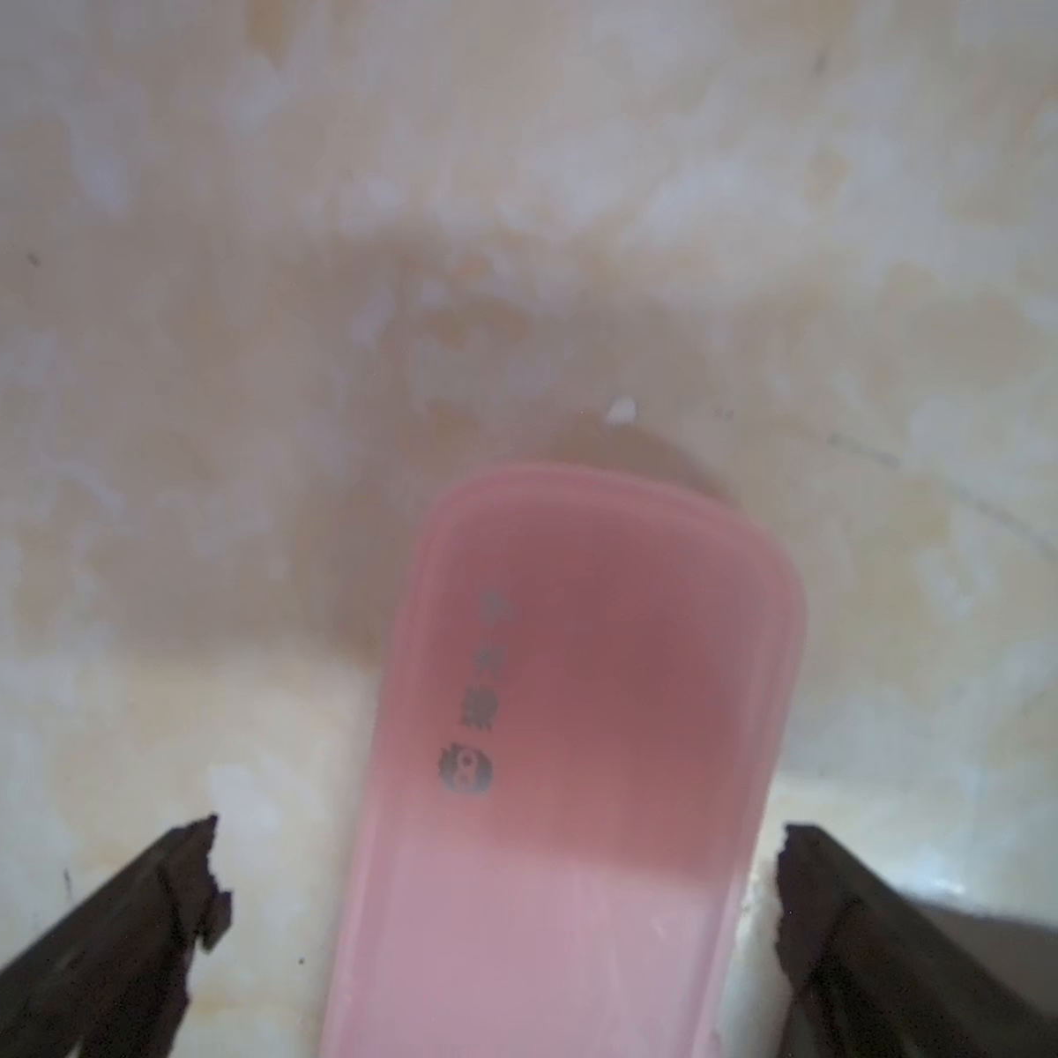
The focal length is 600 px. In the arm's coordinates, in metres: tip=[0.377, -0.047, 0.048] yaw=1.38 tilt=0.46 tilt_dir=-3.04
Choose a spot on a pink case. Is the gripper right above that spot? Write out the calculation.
Pink case: pixel (567, 780)
Spot straight below the gripper: (512, 762)
Error right in the picture ≈ 0.012 m
Error up in the picture ≈ -0.003 m
Picture right, in the arm's axes = (cos(yaw), sin(yaw)) = (cos(1.38), sin(1.38)) = (0.190, 0.982)
Picture up, in the arm's axes = (-sin(yaw), cos(yaw)) = (-0.982, 0.190)
Move = error right * picture right + error up * picture up = 0.012 * (0.190, 0.982) + (-0.003) * (-0.982, 0.190) = (0.005, 0.011) m
Goal = tip + move = (0.377, -0.047) + (0.005, 0.011) = (0.382, -0.036) m
Distance to move = sqrt(0.005^2 + 0.011^2) = 0.012 m
Lined up (within 0.02 m)? 0.012 < 0.02, so yes
